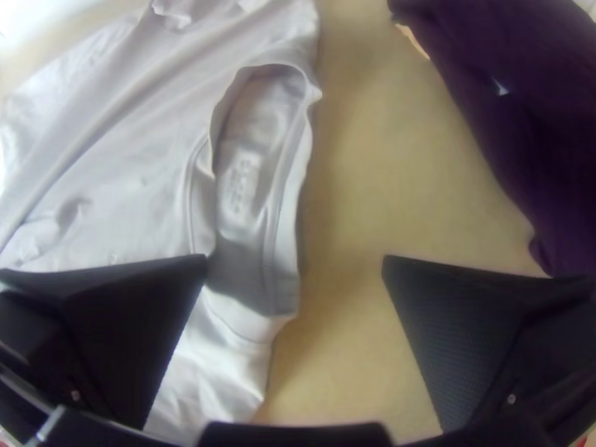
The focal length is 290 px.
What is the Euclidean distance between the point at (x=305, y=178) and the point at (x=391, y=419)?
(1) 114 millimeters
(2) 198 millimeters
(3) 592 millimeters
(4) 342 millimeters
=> 2
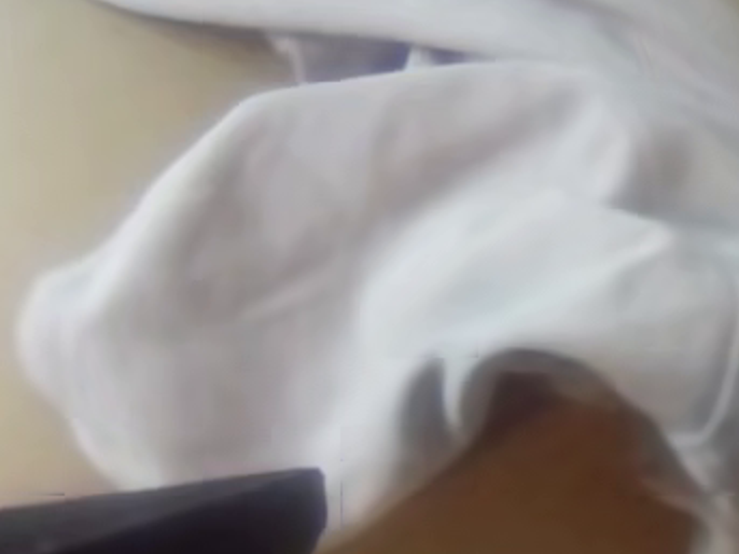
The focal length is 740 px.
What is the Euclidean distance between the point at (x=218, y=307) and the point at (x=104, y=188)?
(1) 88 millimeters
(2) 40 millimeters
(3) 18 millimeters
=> 1
